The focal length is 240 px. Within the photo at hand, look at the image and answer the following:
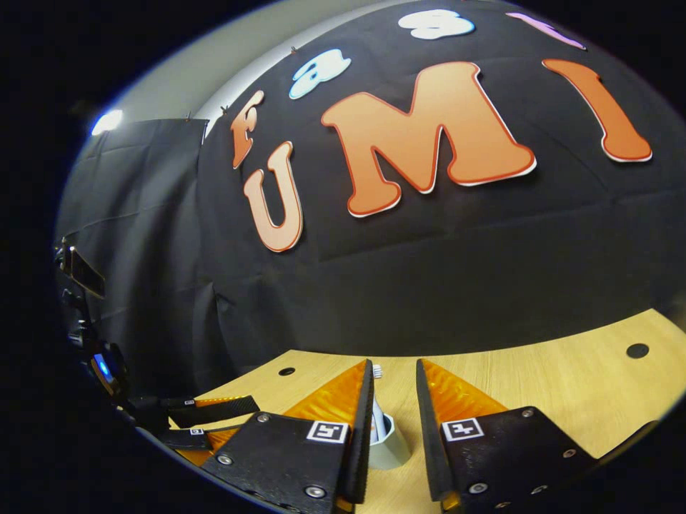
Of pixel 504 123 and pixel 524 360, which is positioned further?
pixel 524 360

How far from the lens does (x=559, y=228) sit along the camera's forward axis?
23.3 cm

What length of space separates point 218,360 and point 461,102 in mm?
1198

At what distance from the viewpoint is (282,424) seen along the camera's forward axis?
0.217 ft

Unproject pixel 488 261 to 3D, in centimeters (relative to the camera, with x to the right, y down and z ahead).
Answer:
(23.8, 0.8, 32.3)

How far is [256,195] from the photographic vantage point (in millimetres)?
653

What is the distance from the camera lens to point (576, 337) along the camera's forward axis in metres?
0.241

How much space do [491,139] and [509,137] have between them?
3.1cm

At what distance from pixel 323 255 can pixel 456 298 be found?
0.312 metres

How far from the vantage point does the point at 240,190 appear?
70.4cm

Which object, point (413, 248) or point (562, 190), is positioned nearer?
point (562, 190)

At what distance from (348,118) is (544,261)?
0.486m

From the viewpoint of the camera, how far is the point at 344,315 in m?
0.550

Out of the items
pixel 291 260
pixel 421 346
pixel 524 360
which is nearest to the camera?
pixel 524 360

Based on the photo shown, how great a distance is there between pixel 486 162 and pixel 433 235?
170 millimetres

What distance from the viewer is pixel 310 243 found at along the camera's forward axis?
0.550m

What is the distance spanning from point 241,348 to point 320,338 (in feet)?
1.468

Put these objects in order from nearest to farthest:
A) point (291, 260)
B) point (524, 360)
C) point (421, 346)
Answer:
point (524, 360)
point (421, 346)
point (291, 260)

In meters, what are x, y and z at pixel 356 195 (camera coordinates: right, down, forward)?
(0.024, -0.136, 0.435)

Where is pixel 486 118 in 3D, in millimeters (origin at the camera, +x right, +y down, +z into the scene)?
(213, -259, 248)

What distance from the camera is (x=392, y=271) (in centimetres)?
43.7

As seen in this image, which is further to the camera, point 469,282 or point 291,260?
point 291,260

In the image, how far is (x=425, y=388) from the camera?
0.097m
